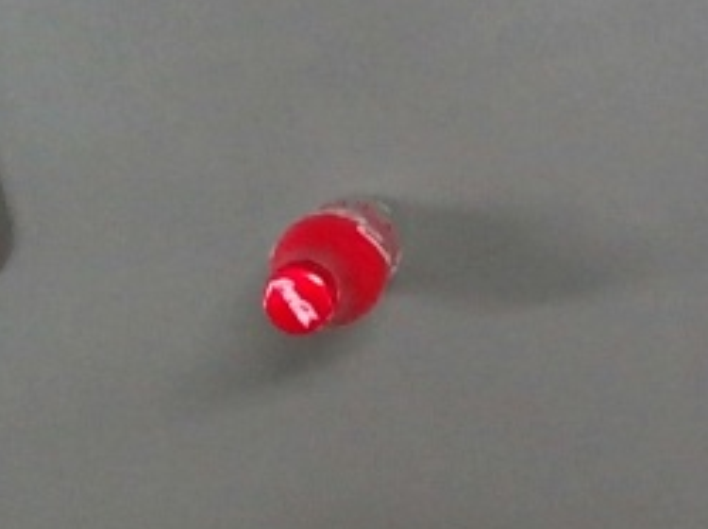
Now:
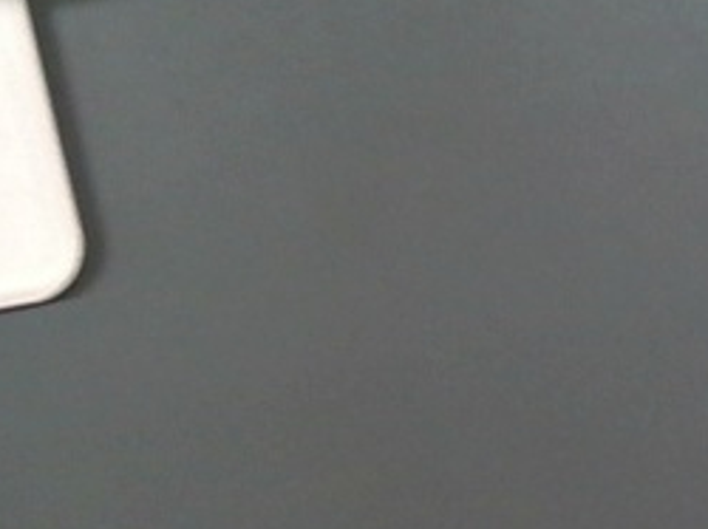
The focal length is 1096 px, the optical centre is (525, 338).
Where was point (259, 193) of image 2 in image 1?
[171, 160]
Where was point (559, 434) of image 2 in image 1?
[506, 391]
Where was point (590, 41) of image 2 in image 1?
out of view
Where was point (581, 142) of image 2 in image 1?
[508, 84]
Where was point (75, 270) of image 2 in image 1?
out of view
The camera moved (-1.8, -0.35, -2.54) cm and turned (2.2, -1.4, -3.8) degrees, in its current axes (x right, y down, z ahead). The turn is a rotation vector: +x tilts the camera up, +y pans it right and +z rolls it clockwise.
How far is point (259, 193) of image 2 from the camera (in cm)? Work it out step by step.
Match in image 1: (171, 160)
Lens distortion: small
With the camera's turn undone = (171, 160) rotated by (-2.2, 1.4, 3.8) degrees = (213, 182)
Parallax in x = 213 - 259 = -46 px
Pixels from centre = 213 - 525 = -312 px
Depth = (focal length · move right - pixels from centre · move ahead) / parallax = (1096 · (-1.8) - (-312) · (-2.54)) / (-46) = (-1972.8 - 792.48) / (-46) = -2765.28 / (-46) = 60.1 cm
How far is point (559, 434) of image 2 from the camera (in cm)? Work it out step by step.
Match in image 1: (506, 391)
Lens distortion: small
With the camera's turn undone = (506, 391) rotated by (-2.2, 1.4, 3.8) degrees = (528, 433)
Parallax in x = 528 - 559 = -31 px
Pixels from centre = 528 - 525 = 3 px
Depth = (focal length · move right - pixels from centre · move ahead) / parallax = (1096 · (-1.8) - 3 · (-2.54)) / (-31) = (-1972.8 - (-7.62)) / (-31) = -1965.18 / (-31) = 63.4 cm
